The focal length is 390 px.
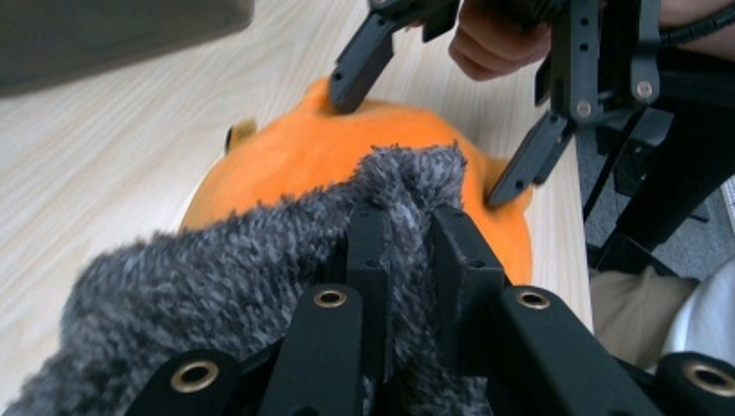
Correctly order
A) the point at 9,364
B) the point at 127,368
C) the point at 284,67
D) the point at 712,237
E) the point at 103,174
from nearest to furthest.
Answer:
1. the point at 127,368
2. the point at 9,364
3. the point at 103,174
4. the point at 284,67
5. the point at 712,237

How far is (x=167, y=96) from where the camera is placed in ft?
0.85

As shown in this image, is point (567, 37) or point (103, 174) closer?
point (567, 37)

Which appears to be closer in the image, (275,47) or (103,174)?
(103,174)

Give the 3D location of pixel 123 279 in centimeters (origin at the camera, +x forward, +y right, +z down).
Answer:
(8.6, -5.3, 1.6)

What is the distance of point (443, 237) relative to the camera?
0.281ft

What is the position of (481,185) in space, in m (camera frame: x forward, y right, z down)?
(0.132, 0.038, -0.008)

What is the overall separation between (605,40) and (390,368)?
149 millimetres

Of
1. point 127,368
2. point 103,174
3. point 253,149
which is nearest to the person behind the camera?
point 127,368

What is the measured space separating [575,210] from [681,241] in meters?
1.24

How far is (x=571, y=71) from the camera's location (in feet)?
0.46

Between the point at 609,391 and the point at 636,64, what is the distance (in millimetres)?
135

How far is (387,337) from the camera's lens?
0.257ft

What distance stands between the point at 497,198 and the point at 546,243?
0.430ft

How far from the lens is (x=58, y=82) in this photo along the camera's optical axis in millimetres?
249

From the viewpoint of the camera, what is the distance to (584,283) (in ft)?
0.73

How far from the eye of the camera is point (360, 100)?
0.17 metres

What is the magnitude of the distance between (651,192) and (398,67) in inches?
13.61

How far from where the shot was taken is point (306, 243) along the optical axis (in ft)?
0.28

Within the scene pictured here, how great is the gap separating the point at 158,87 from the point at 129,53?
0.104ft

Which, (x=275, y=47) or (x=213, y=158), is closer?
(x=213, y=158)

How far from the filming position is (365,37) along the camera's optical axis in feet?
0.49

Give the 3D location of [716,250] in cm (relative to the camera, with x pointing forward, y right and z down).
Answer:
(117.3, 106.4, 12.9)
